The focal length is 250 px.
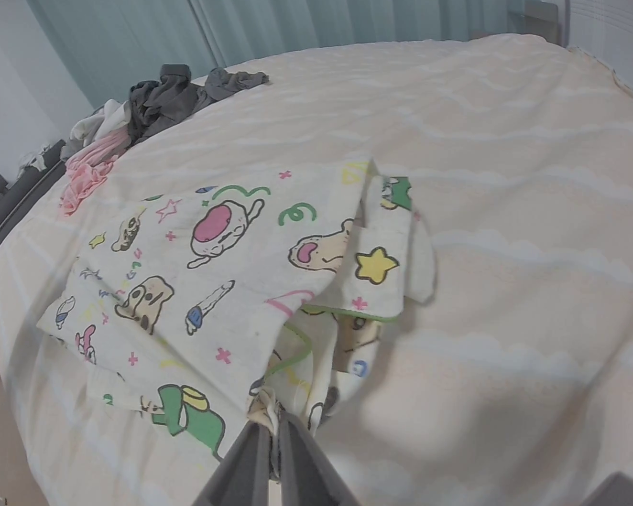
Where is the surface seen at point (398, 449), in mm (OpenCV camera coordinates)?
(44, 91, 95)

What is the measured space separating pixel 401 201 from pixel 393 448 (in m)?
0.126

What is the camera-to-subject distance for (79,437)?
0.330ft

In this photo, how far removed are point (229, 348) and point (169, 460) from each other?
0.098 metres

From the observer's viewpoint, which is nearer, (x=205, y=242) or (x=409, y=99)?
(x=205, y=242)

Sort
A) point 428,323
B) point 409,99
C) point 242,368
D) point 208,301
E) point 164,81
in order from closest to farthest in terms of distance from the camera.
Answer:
point 242,368 → point 208,301 → point 428,323 → point 409,99 → point 164,81

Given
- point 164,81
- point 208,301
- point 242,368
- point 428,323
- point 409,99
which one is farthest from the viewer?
point 164,81

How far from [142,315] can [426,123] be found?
0.336 m

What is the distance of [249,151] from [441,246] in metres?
0.265

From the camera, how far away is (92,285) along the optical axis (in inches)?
5.41

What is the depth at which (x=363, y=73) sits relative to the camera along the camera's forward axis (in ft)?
1.627

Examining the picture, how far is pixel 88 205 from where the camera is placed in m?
0.368

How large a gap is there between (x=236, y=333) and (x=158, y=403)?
0.189 feet

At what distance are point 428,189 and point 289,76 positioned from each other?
23.85 inches

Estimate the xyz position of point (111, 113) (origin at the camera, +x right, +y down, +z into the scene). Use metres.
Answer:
(-0.524, -0.406, 0.483)

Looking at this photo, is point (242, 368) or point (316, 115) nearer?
point (242, 368)

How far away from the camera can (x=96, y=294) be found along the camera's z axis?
0.131 m

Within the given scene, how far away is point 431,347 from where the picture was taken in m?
0.127

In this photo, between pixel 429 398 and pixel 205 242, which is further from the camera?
pixel 205 242

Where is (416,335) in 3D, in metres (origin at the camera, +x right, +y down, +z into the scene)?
(0.057, 0.045, 0.132)

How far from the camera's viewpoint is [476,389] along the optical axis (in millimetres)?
108

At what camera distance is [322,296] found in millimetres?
105

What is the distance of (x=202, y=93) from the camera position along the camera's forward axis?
1.846 ft
